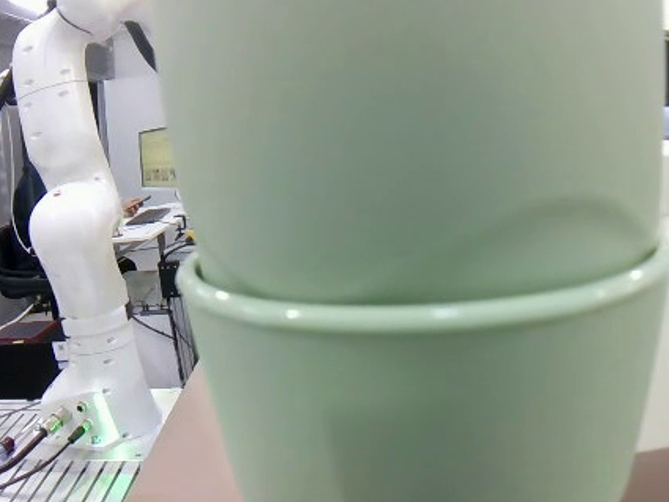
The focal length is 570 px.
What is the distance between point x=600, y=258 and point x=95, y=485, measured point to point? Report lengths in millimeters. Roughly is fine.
811
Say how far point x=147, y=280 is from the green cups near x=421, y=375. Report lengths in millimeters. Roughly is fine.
2728
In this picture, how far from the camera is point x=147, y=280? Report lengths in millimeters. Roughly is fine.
2626
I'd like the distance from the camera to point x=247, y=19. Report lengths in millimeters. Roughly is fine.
57
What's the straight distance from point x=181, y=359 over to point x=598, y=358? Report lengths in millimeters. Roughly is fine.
2637
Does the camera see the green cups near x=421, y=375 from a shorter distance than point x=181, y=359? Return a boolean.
true
